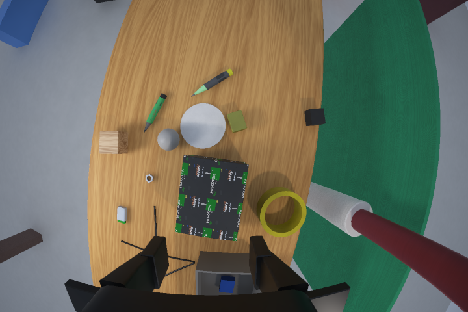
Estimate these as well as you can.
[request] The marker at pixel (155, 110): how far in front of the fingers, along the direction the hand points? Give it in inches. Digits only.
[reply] 11.3
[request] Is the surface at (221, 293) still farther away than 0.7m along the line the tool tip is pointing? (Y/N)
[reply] N
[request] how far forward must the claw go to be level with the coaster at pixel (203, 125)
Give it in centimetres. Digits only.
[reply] 29.3
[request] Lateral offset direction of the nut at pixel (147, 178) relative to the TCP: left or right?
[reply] left
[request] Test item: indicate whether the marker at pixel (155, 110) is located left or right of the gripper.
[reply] left
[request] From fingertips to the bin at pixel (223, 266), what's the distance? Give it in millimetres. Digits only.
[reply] 280
